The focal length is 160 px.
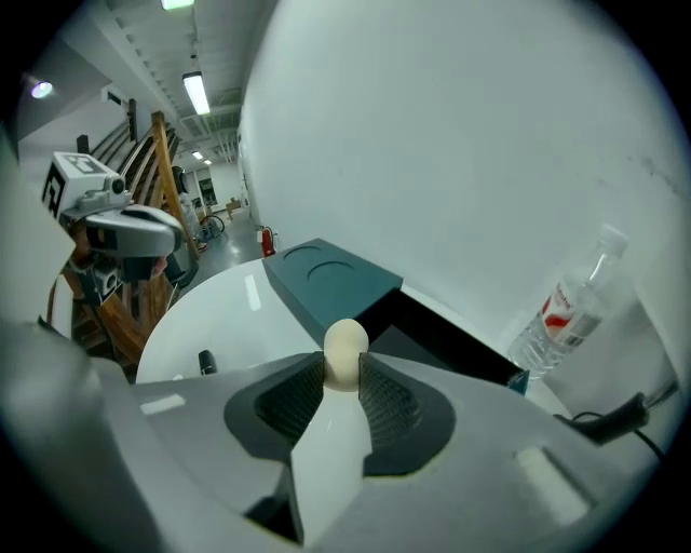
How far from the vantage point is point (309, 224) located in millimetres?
746

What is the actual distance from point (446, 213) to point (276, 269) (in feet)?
1.028

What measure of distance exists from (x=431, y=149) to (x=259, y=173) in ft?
5.831

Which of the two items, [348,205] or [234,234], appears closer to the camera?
[348,205]

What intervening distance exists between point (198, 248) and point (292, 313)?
12.025 ft

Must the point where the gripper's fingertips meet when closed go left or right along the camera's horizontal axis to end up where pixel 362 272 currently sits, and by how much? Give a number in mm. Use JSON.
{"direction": "right", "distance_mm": 41}

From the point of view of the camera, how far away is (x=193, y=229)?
257.5cm

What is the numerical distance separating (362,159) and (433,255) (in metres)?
0.271

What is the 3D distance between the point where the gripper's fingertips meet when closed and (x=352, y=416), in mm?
128

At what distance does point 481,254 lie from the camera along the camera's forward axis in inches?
7.91

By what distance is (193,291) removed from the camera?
359mm

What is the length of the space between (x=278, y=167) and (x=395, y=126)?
0.923 meters

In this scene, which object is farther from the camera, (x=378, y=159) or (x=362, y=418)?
(x=378, y=159)

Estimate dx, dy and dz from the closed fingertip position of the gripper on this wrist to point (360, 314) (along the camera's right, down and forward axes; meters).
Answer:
(0.029, -0.002, 0.096)

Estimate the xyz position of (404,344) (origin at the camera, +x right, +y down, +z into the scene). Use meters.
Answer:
(0.105, 0.119, 0.255)

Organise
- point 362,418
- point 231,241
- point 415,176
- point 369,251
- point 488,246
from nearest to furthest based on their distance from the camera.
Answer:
1. point 362,418
2. point 488,246
3. point 415,176
4. point 369,251
5. point 231,241

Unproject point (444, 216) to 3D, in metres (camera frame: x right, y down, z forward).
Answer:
(0.167, -0.095, 0.233)

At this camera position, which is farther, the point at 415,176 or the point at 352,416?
the point at 415,176

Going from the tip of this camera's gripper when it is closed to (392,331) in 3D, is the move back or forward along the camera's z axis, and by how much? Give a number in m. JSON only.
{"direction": "forward", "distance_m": 0.172}

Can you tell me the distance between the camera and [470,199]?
187 millimetres

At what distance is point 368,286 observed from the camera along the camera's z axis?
0.244m

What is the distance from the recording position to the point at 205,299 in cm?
33.2

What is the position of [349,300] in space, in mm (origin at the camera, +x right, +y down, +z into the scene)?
(9, 36, 222)

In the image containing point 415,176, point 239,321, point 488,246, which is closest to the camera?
point 488,246

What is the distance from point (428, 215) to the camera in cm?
25.8

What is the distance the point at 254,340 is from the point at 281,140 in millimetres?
974

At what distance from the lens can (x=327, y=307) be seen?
21.4 centimetres
